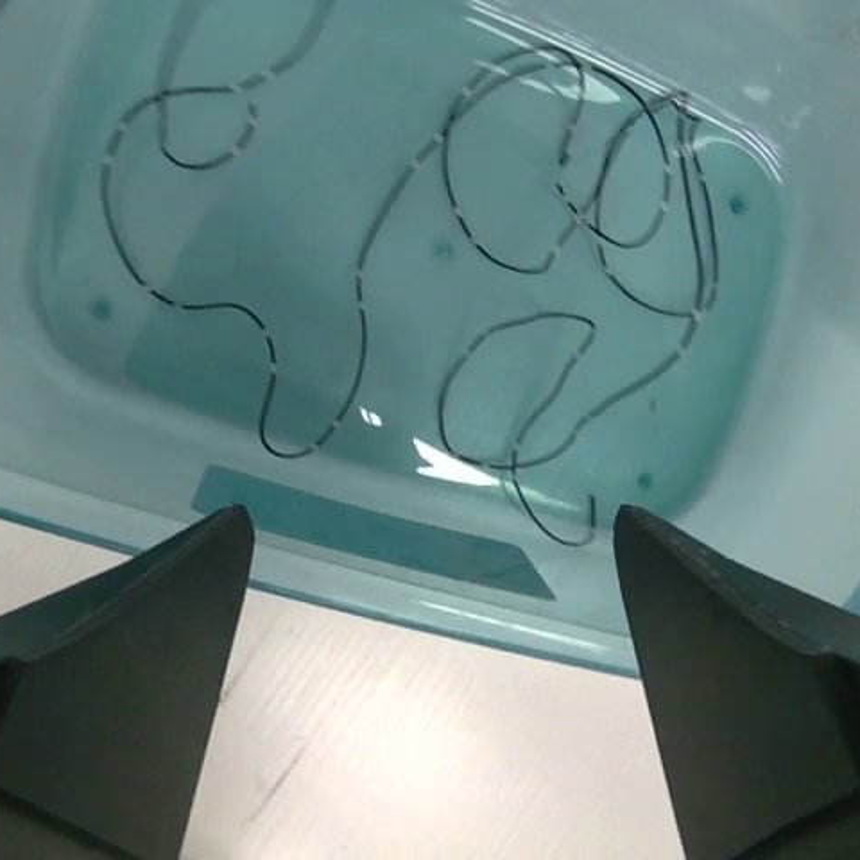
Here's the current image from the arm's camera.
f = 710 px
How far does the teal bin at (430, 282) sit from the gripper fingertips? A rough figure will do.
Around 16 centimetres, I'd say.
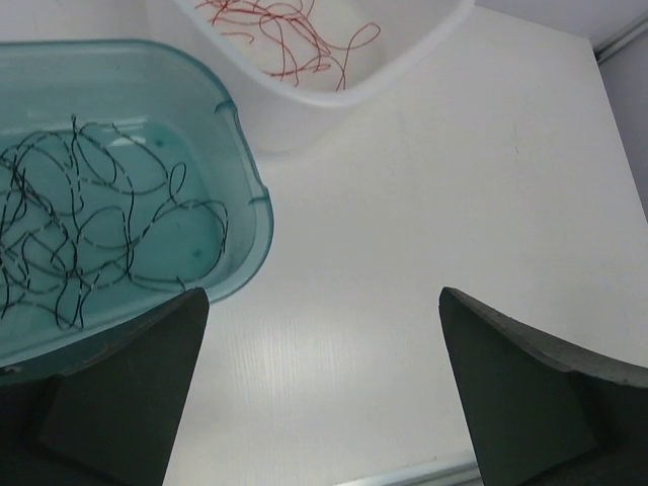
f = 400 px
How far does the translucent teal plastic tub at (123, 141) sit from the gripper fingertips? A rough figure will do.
Around 36 centimetres, I'd say.
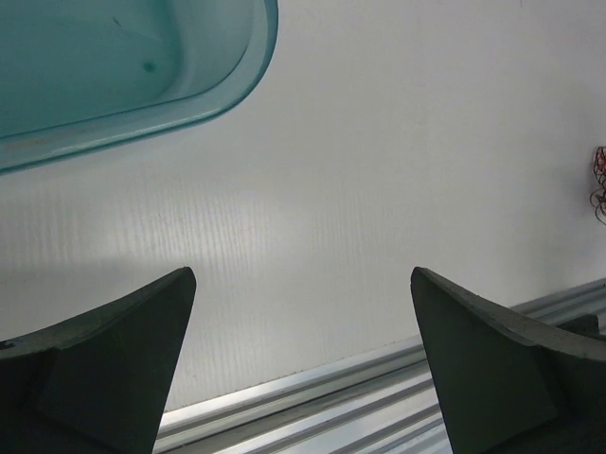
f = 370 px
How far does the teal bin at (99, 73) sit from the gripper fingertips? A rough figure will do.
Around 21 centimetres, I'd say.
